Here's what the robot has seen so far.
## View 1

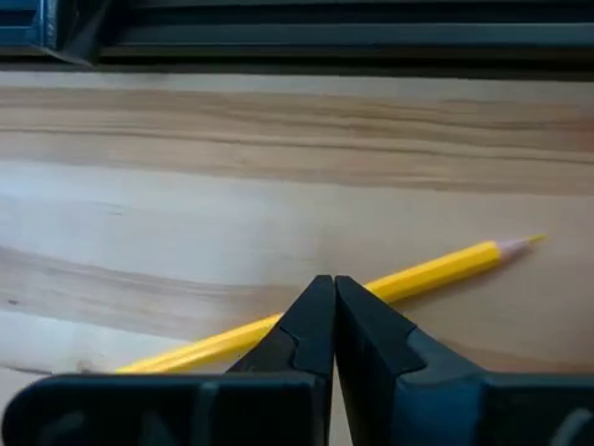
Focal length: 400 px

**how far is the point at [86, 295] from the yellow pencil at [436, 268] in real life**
121 mm.

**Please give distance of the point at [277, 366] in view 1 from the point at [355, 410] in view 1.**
30 mm.

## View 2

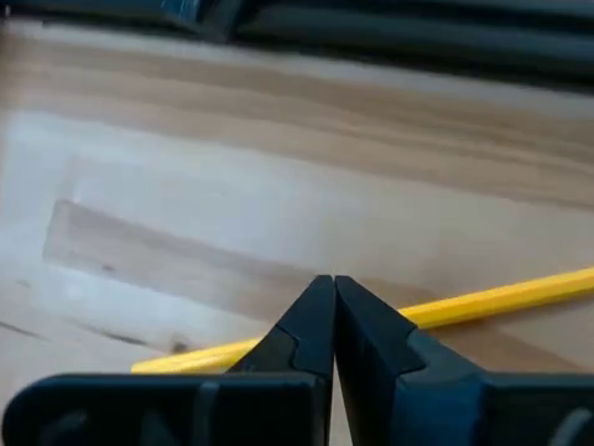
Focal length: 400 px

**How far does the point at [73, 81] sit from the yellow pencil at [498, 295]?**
174 mm.

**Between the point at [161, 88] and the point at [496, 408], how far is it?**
152 mm.

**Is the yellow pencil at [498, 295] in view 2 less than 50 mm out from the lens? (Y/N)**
N.

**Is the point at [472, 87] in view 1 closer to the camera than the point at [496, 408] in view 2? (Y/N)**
N.

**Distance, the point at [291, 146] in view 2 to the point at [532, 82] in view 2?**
81 mm.

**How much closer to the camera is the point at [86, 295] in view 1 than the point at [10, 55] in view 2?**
23 mm.

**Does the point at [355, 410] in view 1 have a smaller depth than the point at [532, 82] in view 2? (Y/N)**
Y.

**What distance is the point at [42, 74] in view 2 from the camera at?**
163 mm.

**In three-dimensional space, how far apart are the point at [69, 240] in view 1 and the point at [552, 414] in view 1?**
156 mm.

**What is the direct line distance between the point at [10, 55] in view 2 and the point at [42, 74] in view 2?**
19 mm.

